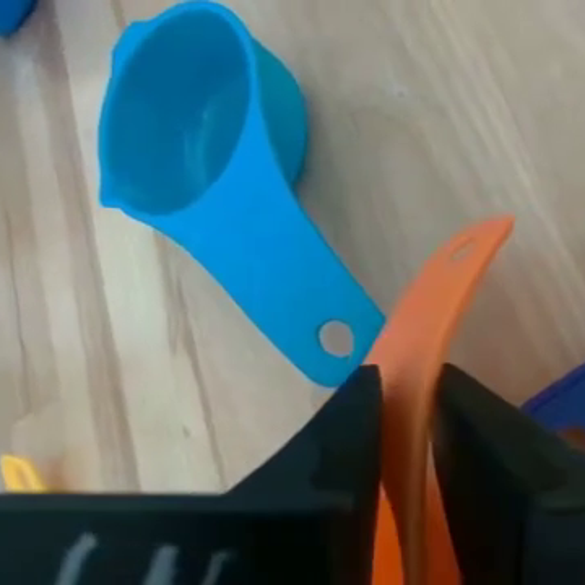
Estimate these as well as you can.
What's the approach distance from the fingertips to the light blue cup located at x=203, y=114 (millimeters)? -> 117 millimeters.
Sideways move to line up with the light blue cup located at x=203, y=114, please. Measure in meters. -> 0.07 meters left to line up with the light blue cup located at x=203, y=114.
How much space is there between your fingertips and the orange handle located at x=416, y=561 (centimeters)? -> roughly 4 centimeters
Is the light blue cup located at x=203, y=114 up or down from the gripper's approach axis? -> For pointing at the light blue cup located at x=203, y=114, the required vertical shift in the end effector's frame is up.
